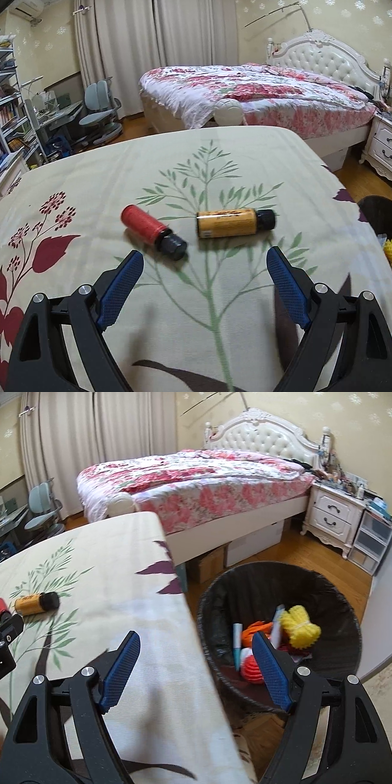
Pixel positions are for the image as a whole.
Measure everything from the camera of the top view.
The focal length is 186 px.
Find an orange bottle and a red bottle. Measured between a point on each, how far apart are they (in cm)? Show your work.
Orange bottle: at (231, 223), depth ≈ 15.4 cm
Red bottle: at (147, 227), depth ≈ 15.5 cm
Difference in the image plane ≈ 7.3 cm
Depth difference = 15.5 - 15.4 = 0.1 cm
Total distance = √(difference in the image plane² + depth difference²) = √(7.3² + 0.1²) = 7.3 cm
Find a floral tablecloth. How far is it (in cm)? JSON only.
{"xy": [81, 187], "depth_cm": 25.1}
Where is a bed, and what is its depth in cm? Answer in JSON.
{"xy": [246, 93], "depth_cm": 57.6}
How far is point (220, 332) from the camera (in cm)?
10.8
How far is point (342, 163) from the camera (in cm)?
123.9
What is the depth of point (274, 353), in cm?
9.1
